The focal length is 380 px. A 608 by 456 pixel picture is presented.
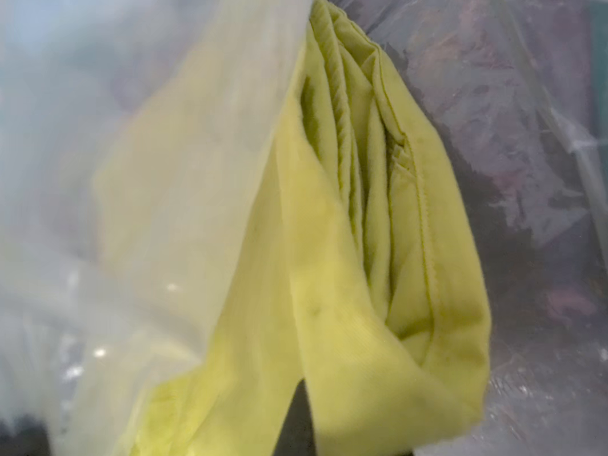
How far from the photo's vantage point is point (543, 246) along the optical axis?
0.164 meters

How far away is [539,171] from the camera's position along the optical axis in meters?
0.167

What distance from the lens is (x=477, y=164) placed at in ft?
0.609

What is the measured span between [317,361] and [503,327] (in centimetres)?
12.6

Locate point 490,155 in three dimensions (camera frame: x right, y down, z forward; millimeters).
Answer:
(94, -35, 182)

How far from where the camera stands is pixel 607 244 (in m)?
0.149

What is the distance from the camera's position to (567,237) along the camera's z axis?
0.158m

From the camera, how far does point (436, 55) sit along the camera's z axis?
0.675 feet

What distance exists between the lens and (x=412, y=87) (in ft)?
0.698

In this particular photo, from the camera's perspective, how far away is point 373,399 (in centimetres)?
7.5

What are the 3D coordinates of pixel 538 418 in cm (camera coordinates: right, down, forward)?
(9.9, 7.4, 15.9)

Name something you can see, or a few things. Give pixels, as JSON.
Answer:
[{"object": "yellow trousers", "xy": [367, 273]}]

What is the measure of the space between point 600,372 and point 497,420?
0.046 metres

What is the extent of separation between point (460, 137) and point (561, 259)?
73mm
